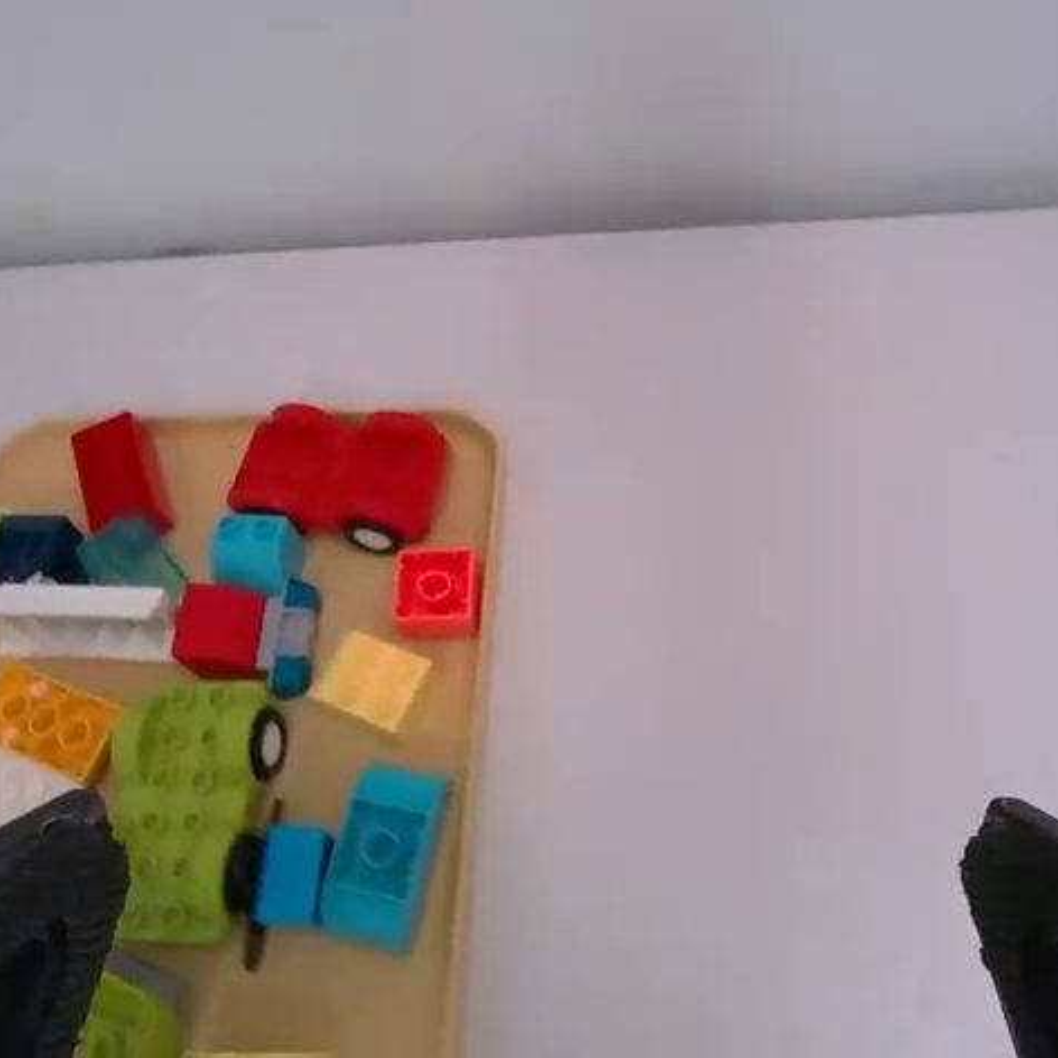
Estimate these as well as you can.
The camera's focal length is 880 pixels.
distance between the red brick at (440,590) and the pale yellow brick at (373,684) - 2 inches.
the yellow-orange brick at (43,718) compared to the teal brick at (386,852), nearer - The teal brick.
